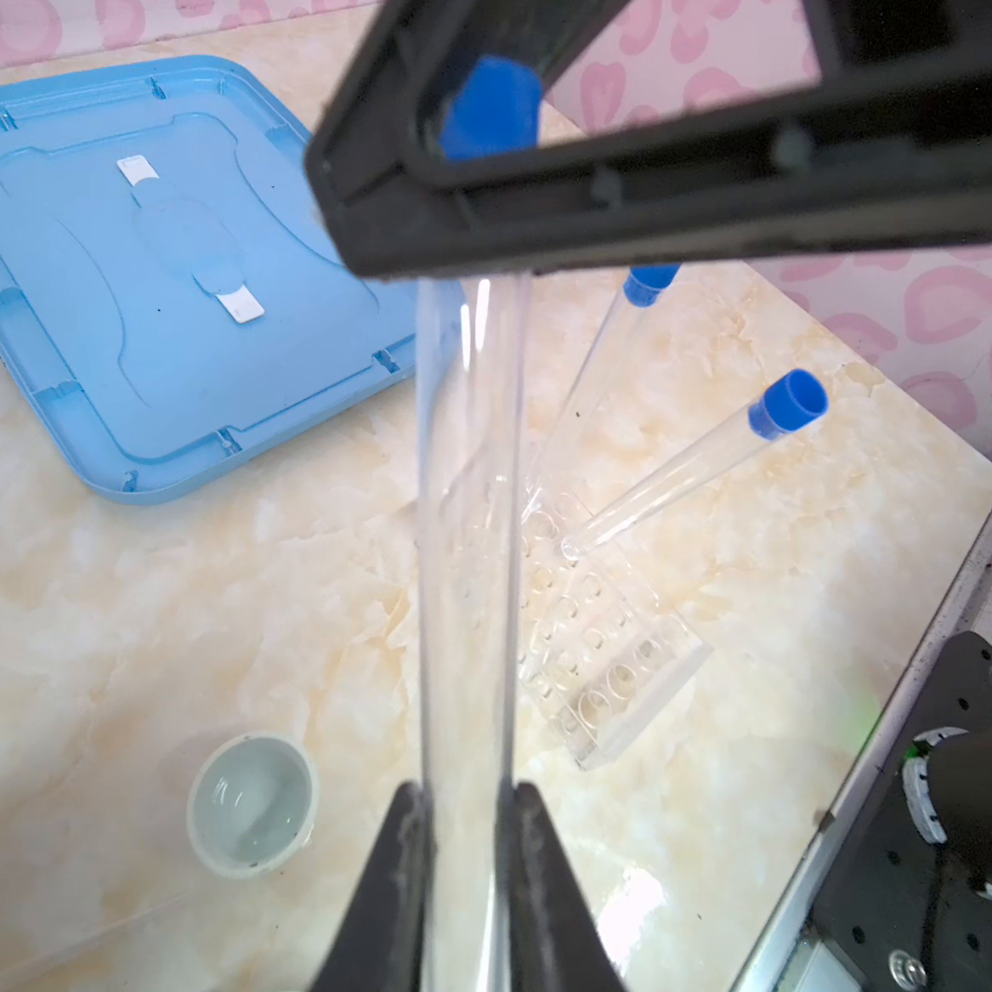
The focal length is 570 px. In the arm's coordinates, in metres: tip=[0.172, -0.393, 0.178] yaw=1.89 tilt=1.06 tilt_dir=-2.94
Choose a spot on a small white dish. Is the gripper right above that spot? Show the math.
Small white dish: pixel (255, 793)
Where the gripper would land: (459, 819)
Error right in the image ≈ -0.050 m
Error up in the image ≈ 0.022 m
Image right, in the arm's axes = (cos(yaw), sin(yaw)) = (cos(1.89), sin(1.89)) = (-0.314, 0.949)
Image up, in the arm's axes = (-sin(yaw), cos(yaw)) = (-0.949, -0.314)
Move = error right × image right + error up × image up = -0.050 × (-0.314, 0.949) + 0.022 × (-0.949, -0.314) = (-0.005, -0.054) m
Goal = tip + move = (0.172, -0.393) + (-0.005, -0.054) = (0.167, -0.447) m
Distance to move = √((-0.005)² + (-0.054)²) = 0.054 m
Lined up (within 0.02 m)? 0.054 ≥ 0.02, so no
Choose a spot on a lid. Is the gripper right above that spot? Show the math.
Lid: pixel (187, 329)
Where the gripper would land: (459, 819)
Error right in the image ≈ -0.129 m
Error up in the image ≈ 0.253 m
Image right, in the arm's axes = (cos(yaw), sin(yaw)) = (cos(1.89), sin(1.89)) = (-0.314, 0.949)
Image up, in the arm's axes = (-sin(yaw), cos(yaw)) = (-0.949, -0.314)
Move = error right × image right + error up × image up = -0.129 × (-0.314, 0.949) + 0.253 × (-0.949, -0.314) = (-0.200, -0.202) m
Goal = tip + move = (0.172, -0.393) + (-0.200, -0.202) = (-0.028, -0.595) m
Distance to move = √((-0.200)² + (-0.202)²) = 0.284 m
Lined up (within 0.02 m)? 0.284 ≥ 0.02, so no
